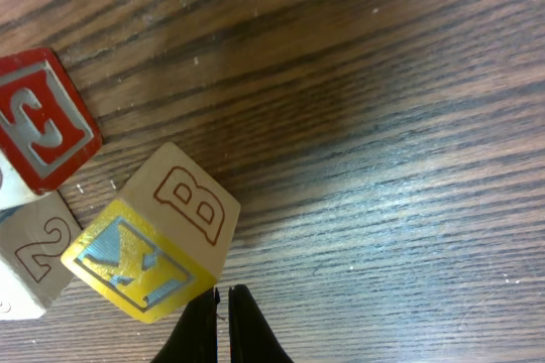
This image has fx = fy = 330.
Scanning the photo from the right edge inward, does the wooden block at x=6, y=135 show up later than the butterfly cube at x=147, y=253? Yes.
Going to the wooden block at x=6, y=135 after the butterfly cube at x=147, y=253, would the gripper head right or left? Left.
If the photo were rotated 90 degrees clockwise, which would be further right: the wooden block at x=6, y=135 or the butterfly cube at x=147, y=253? The wooden block.
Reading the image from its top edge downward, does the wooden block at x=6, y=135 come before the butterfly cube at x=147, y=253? Yes.
